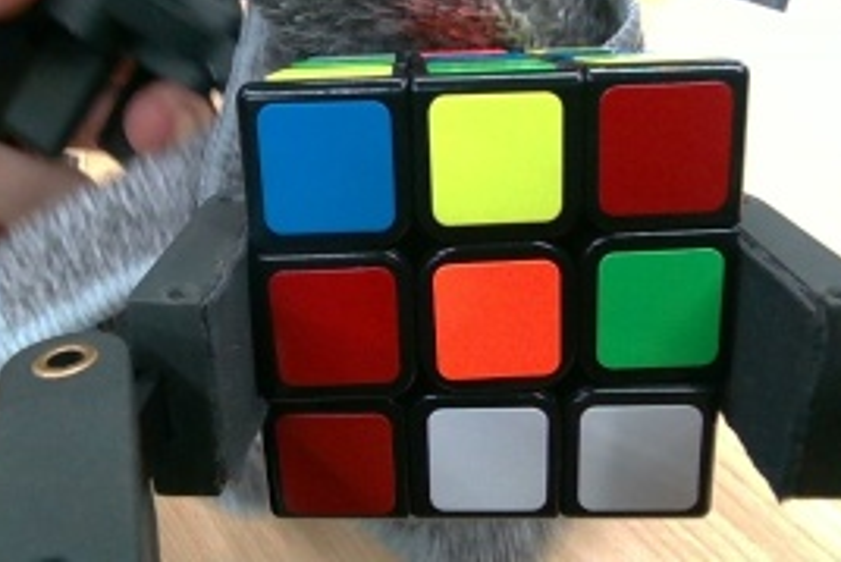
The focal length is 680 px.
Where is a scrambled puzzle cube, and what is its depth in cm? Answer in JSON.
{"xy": [491, 296], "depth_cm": 8.3}
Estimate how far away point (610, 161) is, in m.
0.079
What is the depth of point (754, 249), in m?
0.080
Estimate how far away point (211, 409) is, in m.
0.071
